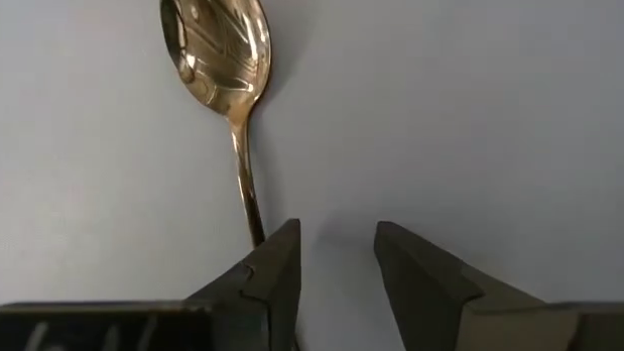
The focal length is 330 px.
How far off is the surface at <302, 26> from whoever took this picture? 10.9 cm
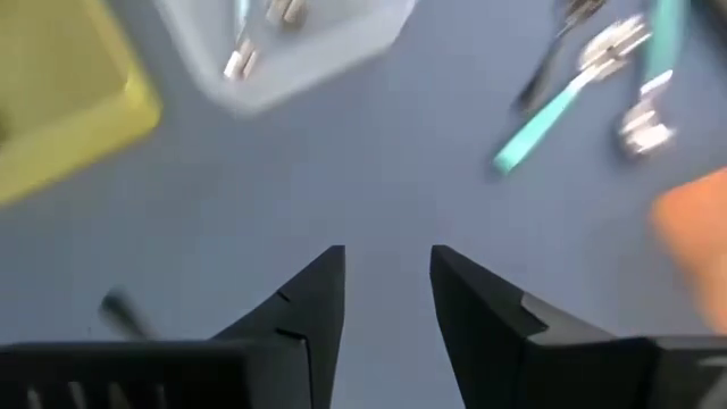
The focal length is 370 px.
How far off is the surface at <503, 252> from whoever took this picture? 31.8 cm
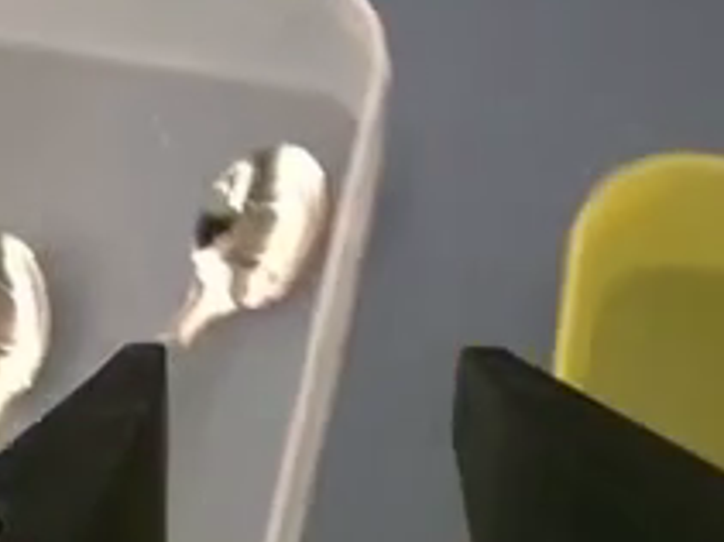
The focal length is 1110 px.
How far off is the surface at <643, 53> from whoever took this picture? 27.4 cm
